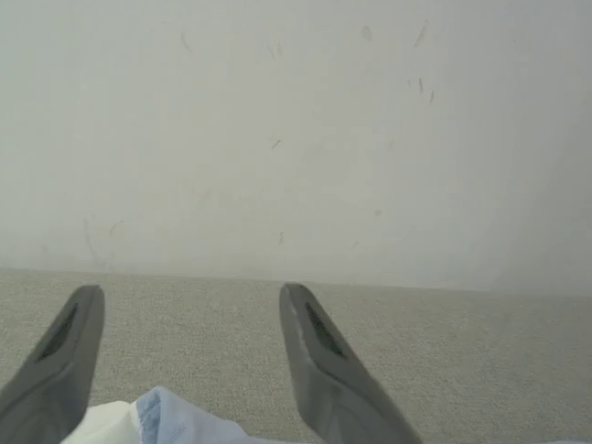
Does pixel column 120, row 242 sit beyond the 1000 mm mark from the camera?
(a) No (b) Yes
a
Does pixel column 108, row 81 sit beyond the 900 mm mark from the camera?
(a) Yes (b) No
b
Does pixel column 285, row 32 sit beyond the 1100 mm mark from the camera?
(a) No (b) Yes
a
